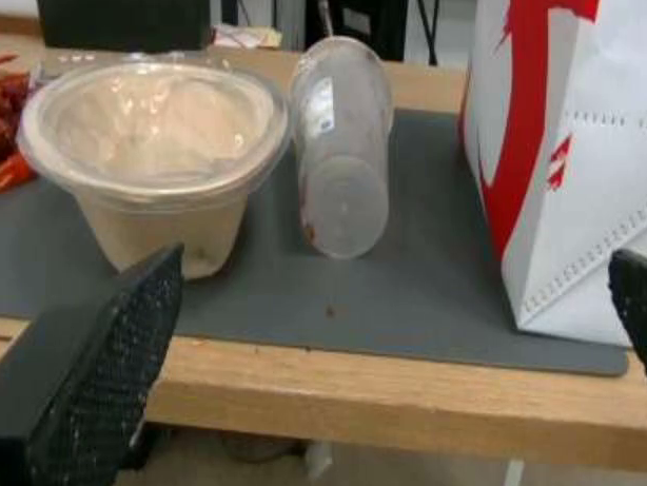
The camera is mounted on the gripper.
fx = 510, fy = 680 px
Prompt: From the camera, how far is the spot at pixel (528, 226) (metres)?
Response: 0.265m.

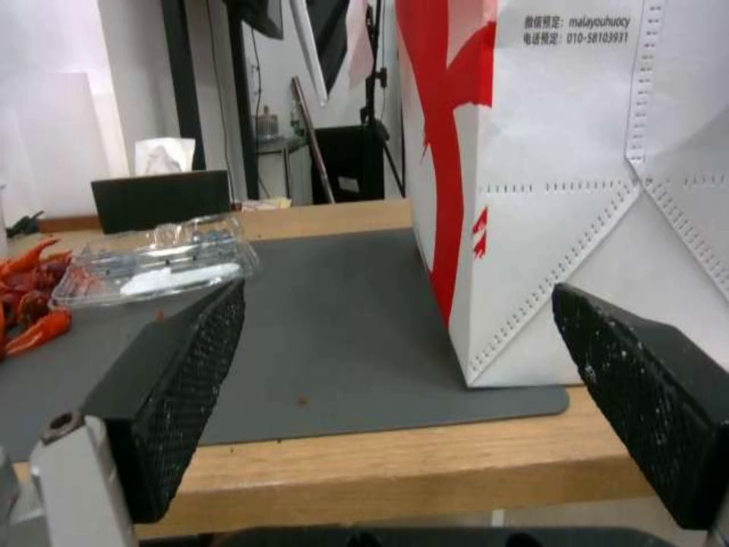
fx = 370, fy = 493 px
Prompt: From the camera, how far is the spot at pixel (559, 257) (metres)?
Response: 0.203m.

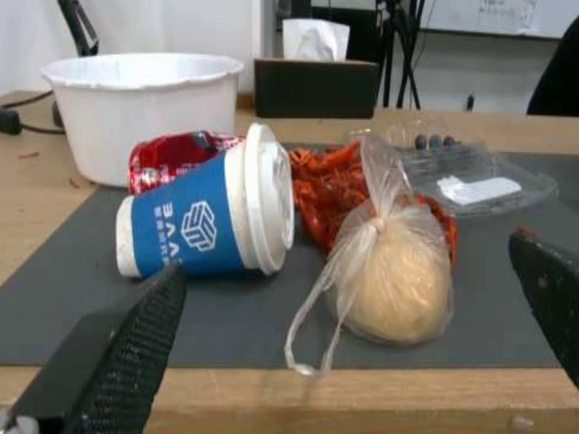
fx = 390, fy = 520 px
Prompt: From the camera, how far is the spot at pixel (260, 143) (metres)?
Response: 0.293m.

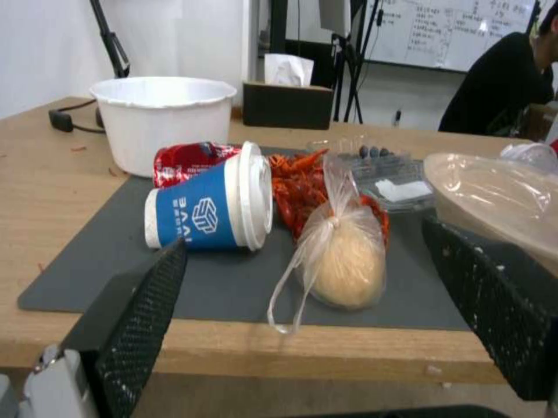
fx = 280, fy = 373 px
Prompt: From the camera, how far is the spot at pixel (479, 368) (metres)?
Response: 0.233m.

